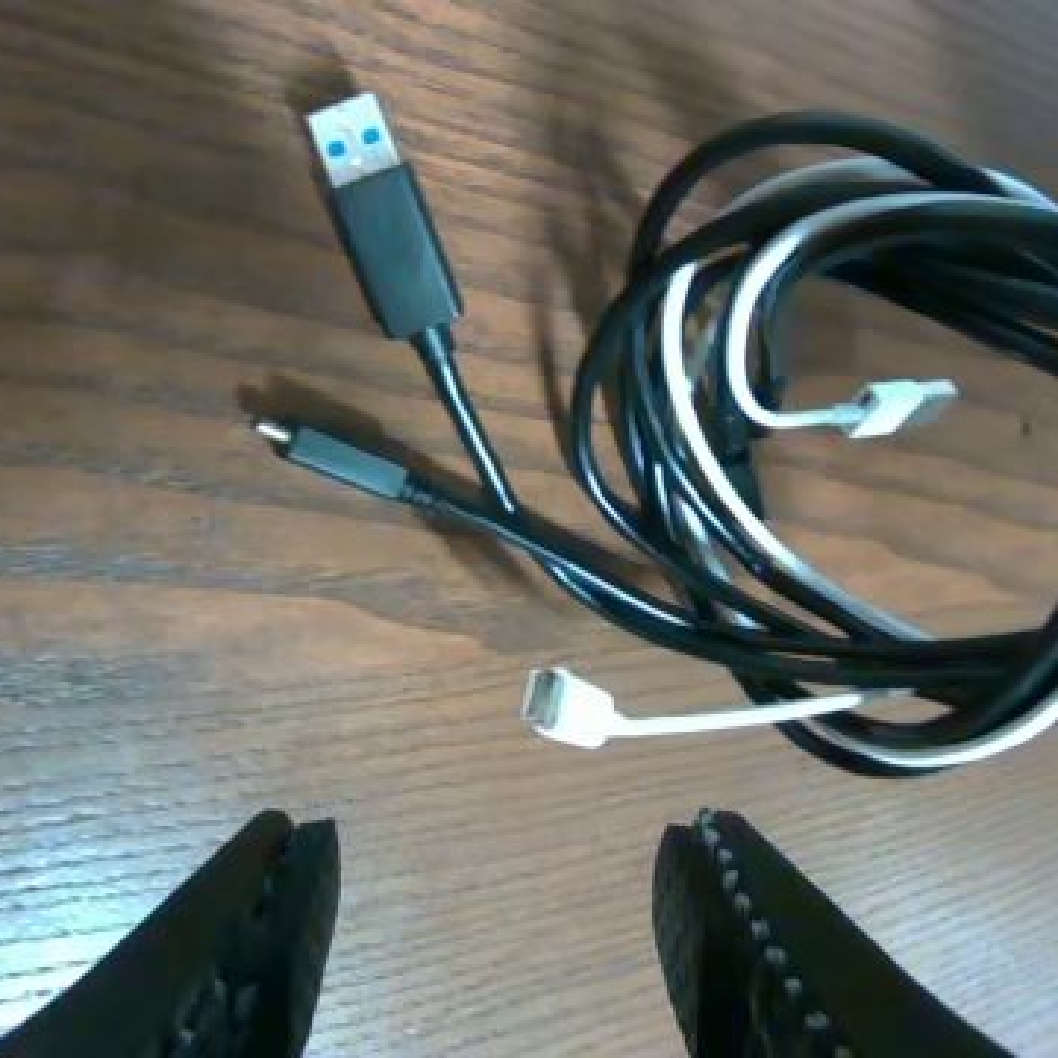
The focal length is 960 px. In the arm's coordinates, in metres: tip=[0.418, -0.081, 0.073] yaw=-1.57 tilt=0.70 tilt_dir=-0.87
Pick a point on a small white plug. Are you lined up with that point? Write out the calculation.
Small white plug: at (571, 715)
Spot straight below the gripper: (238, 712)
Gap right in the image ≈ 0.041 m
Gap up in the image ≈ 0.002 m
Image right, in the arm's axes = (cos(yaw), sin(yaw)) = (cos(-1.57), sin(-1.57)) = (0.001, -1.000)
Image up, in the arm's axes = (-sin(yaw), cos(yaw)) = (1.000, 0.001)
Move = gap right × image right + gap up × image up = 0.041 × (0.001, -1.000) + 0.002 × (1.000, 0.001) = (0.002, -0.041) m
Goal = tip + move = (0.418, -0.081) + (0.002, -0.041) = (0.420, -0.122) m
Distance to move = √(0.002² + (-0.041)²) = 0.041 m
Lined up (within 0.02 m)? 0.041 ≥ 0.02, so no
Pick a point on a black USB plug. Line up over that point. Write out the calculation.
Black USB plug: at (383, 216)
Spot straight below the gripper: (238, 712)
Gap right in the image ≈ 0.020 m
Gap up in the image ≈ 0.084 m
Image right, in the arm's axes = (cos(yaw), sin(yaw)) = (cos(-1.57), sin(-1.57)) = (0.001, -1.000)
Image up, in the arm's axes = (-sin(yaw), cos(yaw)) = (1.000, 0.001)
Move = gap right × image right + gap up × image up = 0.020 × (0.001, -1.000) + 0.084 × (1.000, 0.001) = (0.084, -0.020) m
Goal = tip + move = (0.418, -0.081) + (0.084, -0.020) = (0.502, -0.101) m
Distance to move = √(0.084² + (-0.020)²) = 0.086 m
Already lined up (within 0.02 m)? 0.086 ≥ 0.02, so no
